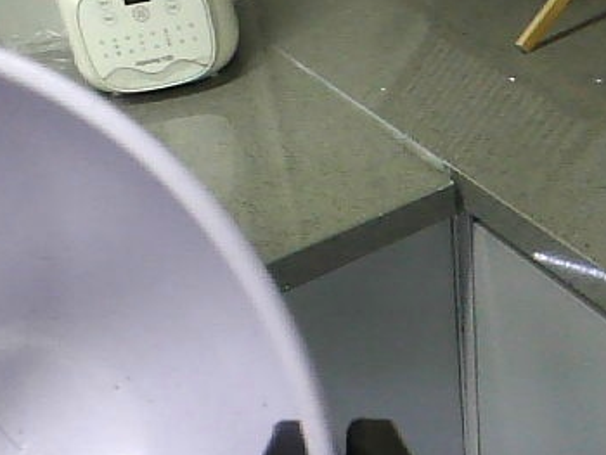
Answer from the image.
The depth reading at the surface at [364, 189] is 826 mm.
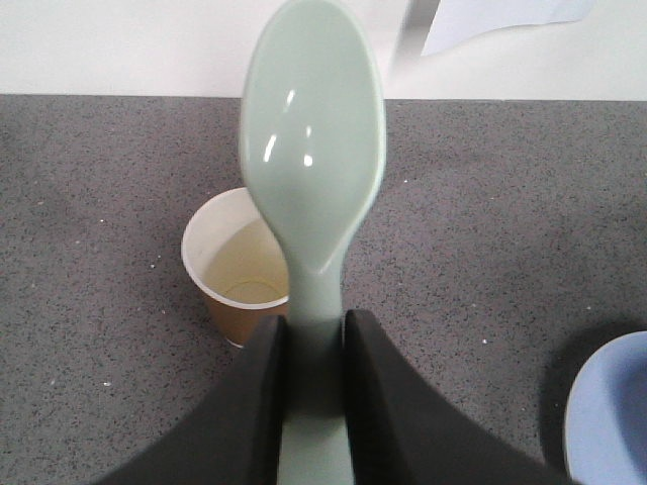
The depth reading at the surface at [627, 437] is 393 mm.
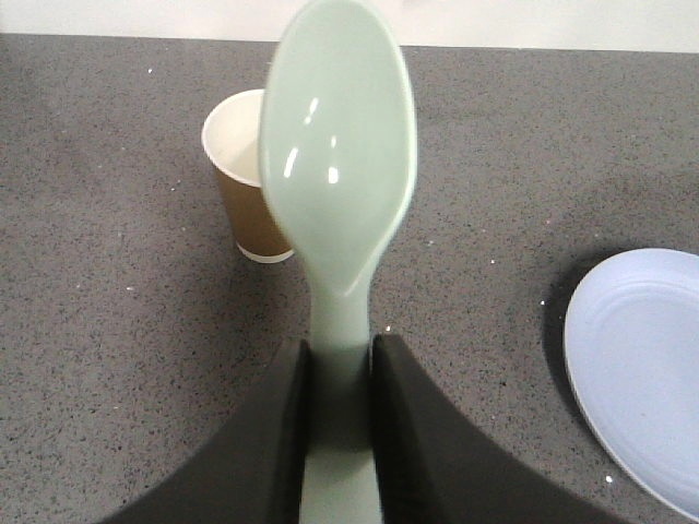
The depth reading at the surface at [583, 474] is 396 mm.
